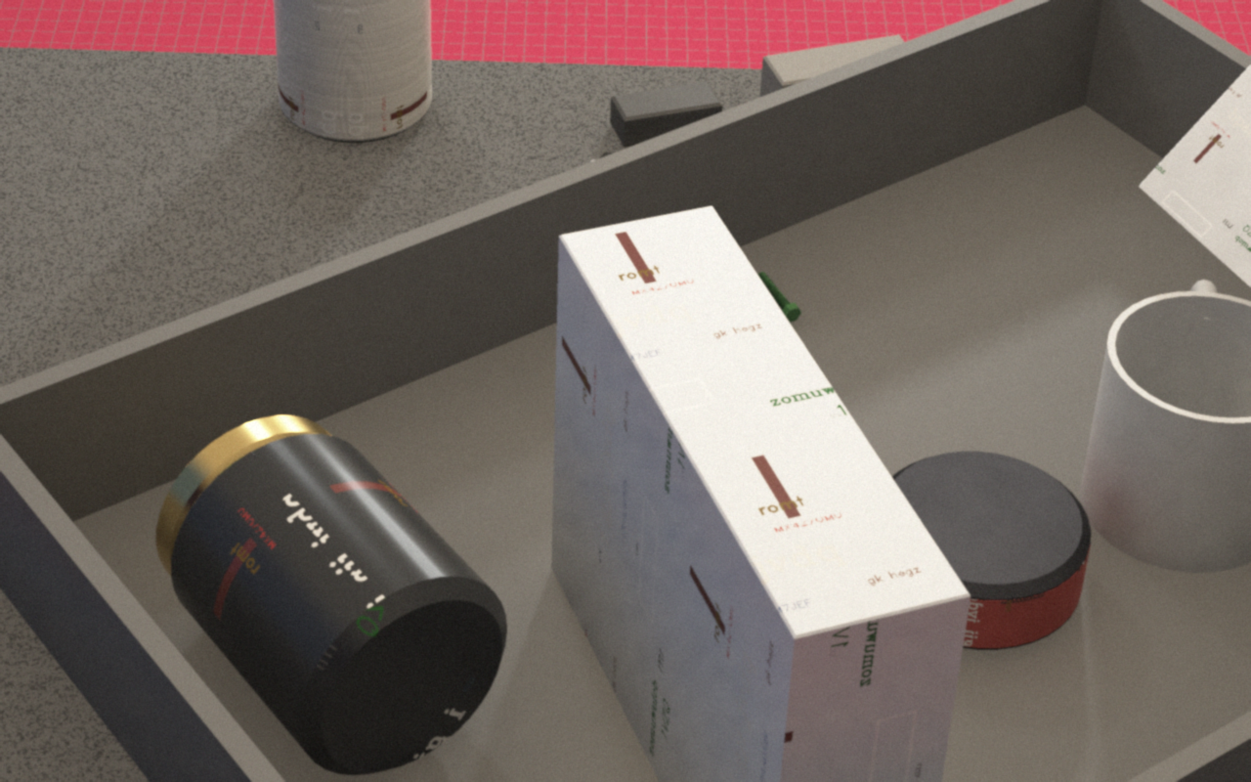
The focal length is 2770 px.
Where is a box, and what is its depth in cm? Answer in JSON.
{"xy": [737, 527], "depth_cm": 87.5}
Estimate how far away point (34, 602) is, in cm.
104.9
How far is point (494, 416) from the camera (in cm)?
116.8
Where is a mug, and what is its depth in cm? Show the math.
Location: (1166, 454)
Endpoints: (1165, 293), (1165, 568)
Span in the image = 568 − 293 = 275 px
Physical span ≈ 11.1 cm
Depth = focal length × physical span / span in the image = 2770 × 11.1 / 275 = 111.8 cm
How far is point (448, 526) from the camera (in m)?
1.114
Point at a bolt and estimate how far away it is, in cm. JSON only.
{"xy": [781, 299], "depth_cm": 122.7}
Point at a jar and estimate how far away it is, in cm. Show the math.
Location: (330, 594)
Endpoints: (209, 444), (451, 734)
Span in the image = √((451 − 209)² + (734 − 444)²) = 378 px
Physical span ≈ 13.9 cm
Depth = focal length × physical span / span in the image = 2770 × 13.9 / 378 = 101.9 cm
